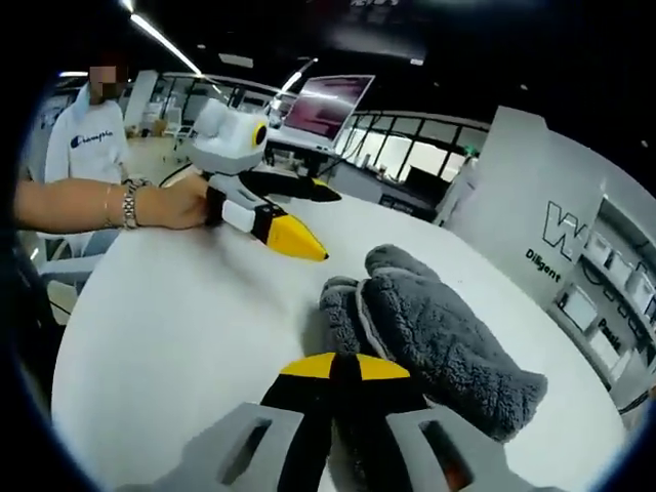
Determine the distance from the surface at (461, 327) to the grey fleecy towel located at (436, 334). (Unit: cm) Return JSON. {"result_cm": 2.2}
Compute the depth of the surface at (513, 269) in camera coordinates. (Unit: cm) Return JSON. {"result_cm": 195.1}
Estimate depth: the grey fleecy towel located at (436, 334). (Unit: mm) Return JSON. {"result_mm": 110}
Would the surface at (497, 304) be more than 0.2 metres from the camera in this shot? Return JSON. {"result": true}
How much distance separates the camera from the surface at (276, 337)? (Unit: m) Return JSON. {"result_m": 0.154}
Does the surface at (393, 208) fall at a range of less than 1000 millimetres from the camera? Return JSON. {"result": false}
